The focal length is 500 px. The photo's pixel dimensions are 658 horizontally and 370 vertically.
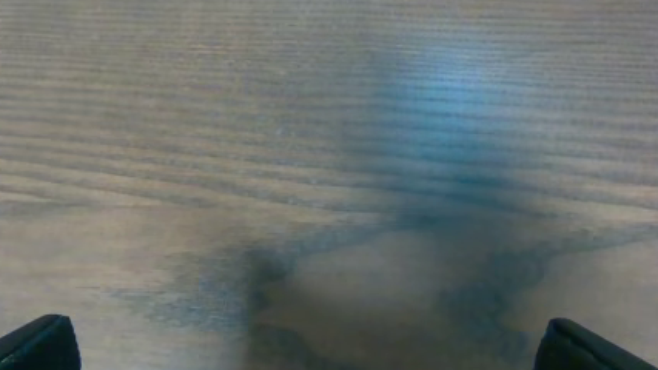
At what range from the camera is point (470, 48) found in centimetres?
22.6

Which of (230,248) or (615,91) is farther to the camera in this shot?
(615,91)

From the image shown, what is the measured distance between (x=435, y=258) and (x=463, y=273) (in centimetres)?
1.1

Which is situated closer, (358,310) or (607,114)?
(358,310)

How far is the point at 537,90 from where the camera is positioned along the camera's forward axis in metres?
0.217

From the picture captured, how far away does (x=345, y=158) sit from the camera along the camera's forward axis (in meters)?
0.207

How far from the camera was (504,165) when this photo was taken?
0.204 metres

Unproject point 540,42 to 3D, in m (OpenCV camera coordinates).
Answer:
(0.094, -0.064, 0.226)

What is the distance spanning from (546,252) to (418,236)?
4.7 cm

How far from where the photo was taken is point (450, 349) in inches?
6.98

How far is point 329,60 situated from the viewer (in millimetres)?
226

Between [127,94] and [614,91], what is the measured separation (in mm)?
212

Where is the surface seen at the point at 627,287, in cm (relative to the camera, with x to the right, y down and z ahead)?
(10.6, 3.6, 18.4)

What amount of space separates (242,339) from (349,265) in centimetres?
4.7

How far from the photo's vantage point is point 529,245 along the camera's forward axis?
0.626ft

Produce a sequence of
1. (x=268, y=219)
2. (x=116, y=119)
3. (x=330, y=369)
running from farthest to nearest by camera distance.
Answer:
(x=116, y=119)
(x=268, y=219)
(x=330, y=369)

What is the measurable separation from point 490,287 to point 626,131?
8.8cm

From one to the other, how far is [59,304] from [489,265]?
162 millimetres

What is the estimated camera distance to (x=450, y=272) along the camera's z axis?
0.616ft

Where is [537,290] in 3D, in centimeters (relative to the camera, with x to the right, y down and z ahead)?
(7.4, 3.8, 18.4)

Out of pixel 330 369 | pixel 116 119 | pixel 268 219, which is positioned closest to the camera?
pixel 330 369

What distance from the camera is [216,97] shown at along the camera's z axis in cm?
22.1

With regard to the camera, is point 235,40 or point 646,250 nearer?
point 646,250
